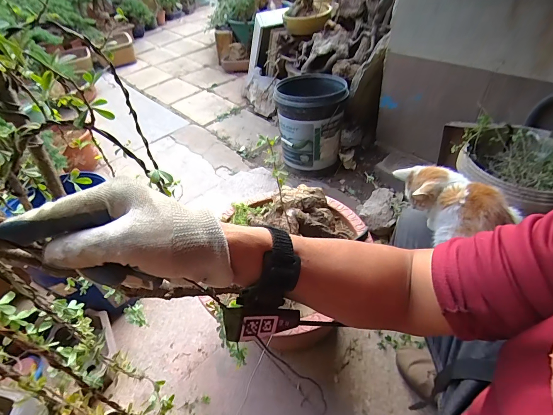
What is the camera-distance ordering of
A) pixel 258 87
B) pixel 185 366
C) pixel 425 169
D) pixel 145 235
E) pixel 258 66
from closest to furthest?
1. pixel 145 235
2. pixel 425 169
3. pixel 185 366
4. pixel 258 87
5. pixel 258 66

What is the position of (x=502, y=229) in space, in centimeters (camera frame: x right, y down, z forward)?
(20.6, 2.0, 28.7)

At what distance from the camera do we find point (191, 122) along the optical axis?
198.5cm

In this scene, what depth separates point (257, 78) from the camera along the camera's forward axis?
78.18 inches

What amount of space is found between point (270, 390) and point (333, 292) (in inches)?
24.09

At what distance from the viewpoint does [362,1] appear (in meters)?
1.471

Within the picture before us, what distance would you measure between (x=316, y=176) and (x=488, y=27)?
0.789 m

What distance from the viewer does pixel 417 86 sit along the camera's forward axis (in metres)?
1.192

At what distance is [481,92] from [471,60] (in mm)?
111

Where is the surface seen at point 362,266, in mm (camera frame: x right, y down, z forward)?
(87, 59, 316)

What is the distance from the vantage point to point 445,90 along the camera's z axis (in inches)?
43.95

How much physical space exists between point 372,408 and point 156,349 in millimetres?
587

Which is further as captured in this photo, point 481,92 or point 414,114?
point 414,114

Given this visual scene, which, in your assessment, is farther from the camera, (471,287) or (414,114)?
(414,114)

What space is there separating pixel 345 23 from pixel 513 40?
0.904 metres

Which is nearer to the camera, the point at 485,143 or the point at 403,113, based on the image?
the point at 485,143

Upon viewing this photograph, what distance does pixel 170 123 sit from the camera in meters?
2.007

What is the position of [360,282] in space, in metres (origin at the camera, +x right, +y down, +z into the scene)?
(0.082, 0.074, 0.309)

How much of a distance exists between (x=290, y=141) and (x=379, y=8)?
0.663 meters

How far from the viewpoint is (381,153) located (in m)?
1.457

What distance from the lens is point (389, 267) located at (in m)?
0.330

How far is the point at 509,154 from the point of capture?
2.964 feet

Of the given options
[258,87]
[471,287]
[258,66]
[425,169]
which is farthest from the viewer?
[258,66]
